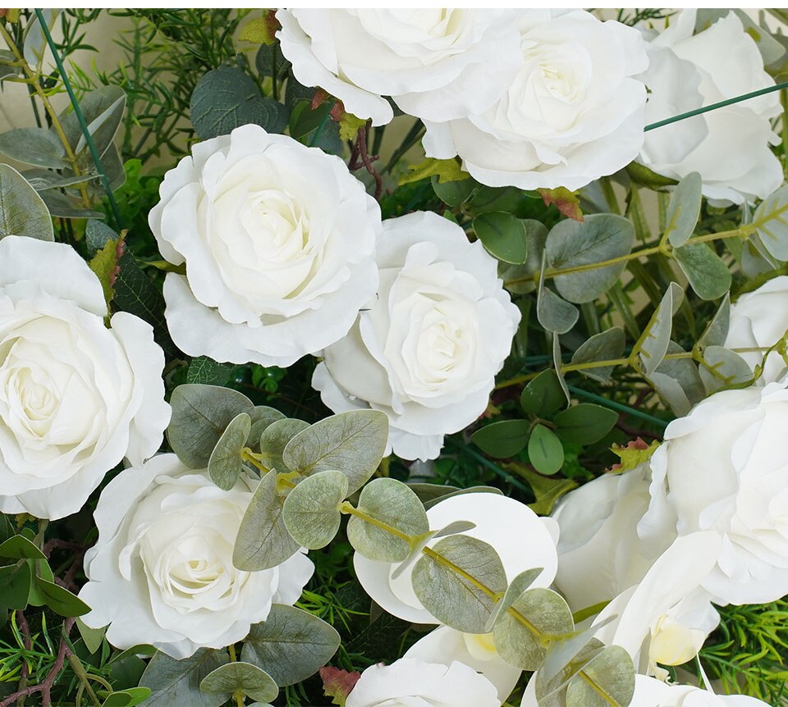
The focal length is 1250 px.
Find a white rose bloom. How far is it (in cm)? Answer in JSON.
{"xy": [405, 57], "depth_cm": 48.6}
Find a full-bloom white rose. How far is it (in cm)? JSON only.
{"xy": [423, 337], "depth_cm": 52.1}
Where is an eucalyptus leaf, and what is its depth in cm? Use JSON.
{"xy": [341, 446], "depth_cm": 48.0}
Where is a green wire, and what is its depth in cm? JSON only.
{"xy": [80, 118], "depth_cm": 52.9}
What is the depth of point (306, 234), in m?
0.496
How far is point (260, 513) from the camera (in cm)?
46.7
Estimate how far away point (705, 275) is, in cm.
58.0
